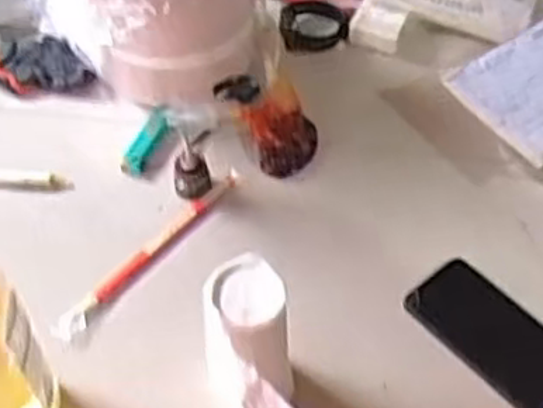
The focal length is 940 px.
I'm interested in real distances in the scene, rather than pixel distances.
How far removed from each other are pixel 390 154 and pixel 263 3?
0.669 ft

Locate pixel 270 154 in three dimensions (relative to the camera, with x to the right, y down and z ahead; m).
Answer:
(0.000, -0.046, 0.875)

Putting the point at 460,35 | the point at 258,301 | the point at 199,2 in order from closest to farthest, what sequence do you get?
1. the point at 258,301
2. the point at 199,2
3. the point at 460,35

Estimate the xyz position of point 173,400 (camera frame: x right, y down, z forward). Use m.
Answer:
(-0.075, 0.152, 0.741)

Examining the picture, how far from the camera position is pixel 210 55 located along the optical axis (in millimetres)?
854

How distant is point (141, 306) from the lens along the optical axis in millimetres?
774

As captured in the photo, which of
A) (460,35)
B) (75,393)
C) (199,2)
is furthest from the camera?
(460,35)

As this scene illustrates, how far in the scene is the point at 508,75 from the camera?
859mm

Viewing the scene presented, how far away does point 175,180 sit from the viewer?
0.848 metres

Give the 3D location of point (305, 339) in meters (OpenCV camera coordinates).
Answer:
(0.028, 0.109, 0.754)

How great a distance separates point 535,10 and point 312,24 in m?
0.230

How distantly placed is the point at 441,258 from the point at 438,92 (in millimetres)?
194

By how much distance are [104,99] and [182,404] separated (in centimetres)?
32.6

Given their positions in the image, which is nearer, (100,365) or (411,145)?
(100,365)

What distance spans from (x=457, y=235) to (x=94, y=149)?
1.126 feet

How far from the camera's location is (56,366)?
2.514 feet

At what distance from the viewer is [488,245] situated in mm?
816

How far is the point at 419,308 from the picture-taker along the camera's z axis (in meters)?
0.776

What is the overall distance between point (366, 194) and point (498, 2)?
254 millimetres

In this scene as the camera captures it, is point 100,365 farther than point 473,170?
No

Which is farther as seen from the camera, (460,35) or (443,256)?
(460,35)

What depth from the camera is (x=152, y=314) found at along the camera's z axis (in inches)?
30.28

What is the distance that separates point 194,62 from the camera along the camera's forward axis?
0.852 m
